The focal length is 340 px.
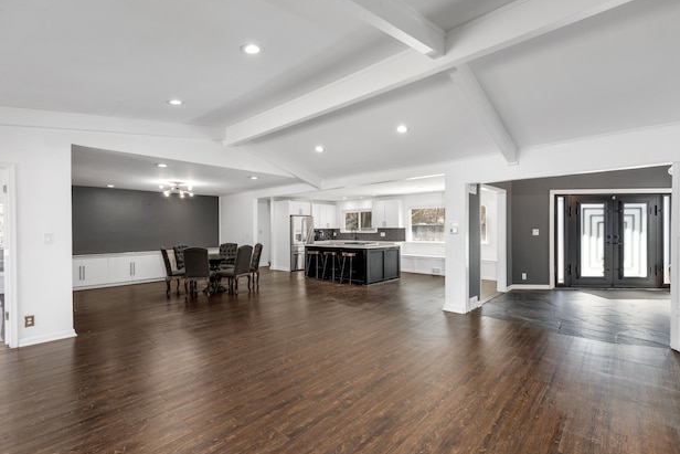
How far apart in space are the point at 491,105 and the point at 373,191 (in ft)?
18.0

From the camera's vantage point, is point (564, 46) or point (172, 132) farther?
point (172, 132)

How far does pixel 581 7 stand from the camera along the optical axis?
2.19 m

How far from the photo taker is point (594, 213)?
23.9 ft

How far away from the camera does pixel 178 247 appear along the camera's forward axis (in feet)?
24.9

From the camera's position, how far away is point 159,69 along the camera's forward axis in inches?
120

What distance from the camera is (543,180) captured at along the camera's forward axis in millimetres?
7224

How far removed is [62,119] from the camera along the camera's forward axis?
4.01 meters

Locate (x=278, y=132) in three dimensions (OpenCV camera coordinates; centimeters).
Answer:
(-98, -151, 533)

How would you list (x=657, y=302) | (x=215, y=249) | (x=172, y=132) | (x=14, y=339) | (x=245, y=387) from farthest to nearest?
(x=215, y=249) > (x=657, y=302) > (x=172, y=132) > (x=14, y=339) > (x=245, y=387)

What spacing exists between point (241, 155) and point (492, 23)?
4.43m

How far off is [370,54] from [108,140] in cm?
357

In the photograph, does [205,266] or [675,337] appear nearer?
[675,337]

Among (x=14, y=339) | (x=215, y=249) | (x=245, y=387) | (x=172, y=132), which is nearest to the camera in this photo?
(x=245, y=387)

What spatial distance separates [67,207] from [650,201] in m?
10.2

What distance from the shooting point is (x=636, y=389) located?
9.23ft

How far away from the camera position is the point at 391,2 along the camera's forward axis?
2260mm

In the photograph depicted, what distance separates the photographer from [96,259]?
7308mm

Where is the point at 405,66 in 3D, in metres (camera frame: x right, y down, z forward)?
(0.61, -1.50, 3.16)

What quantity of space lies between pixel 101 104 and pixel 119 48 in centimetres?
153

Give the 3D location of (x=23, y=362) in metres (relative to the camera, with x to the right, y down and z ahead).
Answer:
(-3.15, 1.35, 3.28)

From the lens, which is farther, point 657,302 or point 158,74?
point 657,302

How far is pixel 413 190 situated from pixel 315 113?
568 centimetres
